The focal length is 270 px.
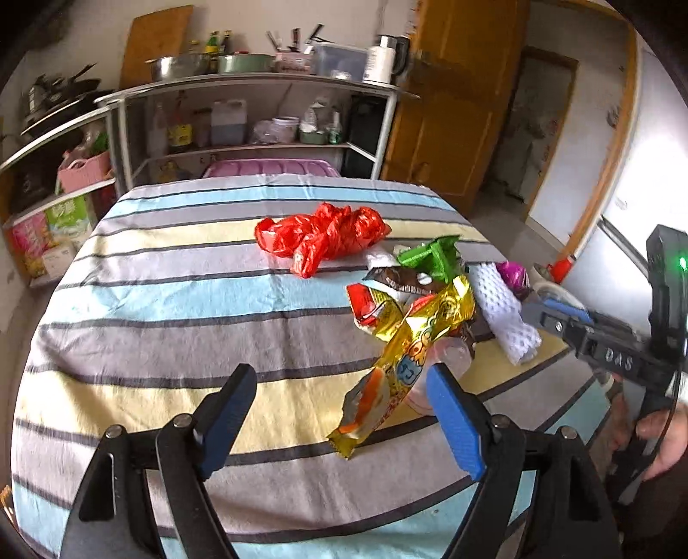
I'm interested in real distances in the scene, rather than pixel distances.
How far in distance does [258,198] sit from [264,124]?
0.91m

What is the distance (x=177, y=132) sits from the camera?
793 millimetres

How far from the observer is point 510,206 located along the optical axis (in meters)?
2.47

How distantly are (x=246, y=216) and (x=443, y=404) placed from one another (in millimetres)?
290

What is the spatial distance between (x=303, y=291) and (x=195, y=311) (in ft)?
0.30

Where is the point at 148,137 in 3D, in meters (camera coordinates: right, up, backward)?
(-0.793, 0.652, -0.728)

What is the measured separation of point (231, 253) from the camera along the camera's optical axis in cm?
24.3

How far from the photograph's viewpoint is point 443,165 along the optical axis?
1277mm

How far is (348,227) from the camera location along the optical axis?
0.762 feet

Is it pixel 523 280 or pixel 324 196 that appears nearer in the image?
pixel 523 280

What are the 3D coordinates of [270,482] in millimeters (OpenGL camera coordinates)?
(-37, -99, -112)

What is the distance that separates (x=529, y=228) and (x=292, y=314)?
2.74 m

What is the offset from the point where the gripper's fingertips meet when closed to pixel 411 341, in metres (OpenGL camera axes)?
(0.043, 0.007, -0.022)

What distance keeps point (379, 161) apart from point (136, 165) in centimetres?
99.8

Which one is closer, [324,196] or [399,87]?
[324,196]

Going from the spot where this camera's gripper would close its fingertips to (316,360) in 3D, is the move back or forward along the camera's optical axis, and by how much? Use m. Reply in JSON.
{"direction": "forward", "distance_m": 0.045}

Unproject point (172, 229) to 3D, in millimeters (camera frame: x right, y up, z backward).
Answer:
(-195, 77, -257)

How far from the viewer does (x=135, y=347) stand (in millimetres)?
148

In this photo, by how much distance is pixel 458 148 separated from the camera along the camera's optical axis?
122.0cm

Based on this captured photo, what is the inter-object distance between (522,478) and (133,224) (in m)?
0.47

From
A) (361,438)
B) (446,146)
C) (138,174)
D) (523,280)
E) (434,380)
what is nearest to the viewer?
(434,380)

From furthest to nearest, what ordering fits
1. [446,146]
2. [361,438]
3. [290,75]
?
1. [446,146]
2. [290,75]
3. [361,438]

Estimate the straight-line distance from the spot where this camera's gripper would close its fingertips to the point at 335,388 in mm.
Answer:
41

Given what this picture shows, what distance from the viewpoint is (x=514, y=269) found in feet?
0.81

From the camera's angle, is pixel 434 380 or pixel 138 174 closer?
pixel 434 380

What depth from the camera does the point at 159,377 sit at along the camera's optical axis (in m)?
0.14

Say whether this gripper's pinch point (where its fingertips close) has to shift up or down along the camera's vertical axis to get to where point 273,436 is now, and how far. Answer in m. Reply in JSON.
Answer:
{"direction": "down", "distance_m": 0.045}
